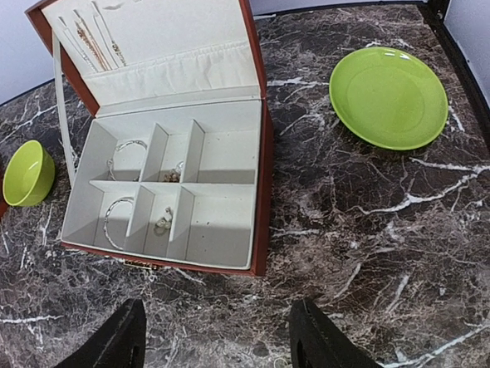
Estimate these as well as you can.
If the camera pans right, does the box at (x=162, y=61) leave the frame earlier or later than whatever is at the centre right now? Earlier
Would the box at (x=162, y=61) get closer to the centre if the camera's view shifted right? No
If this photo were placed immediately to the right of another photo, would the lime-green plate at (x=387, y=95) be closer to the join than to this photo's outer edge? No
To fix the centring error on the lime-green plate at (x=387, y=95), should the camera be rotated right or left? Right
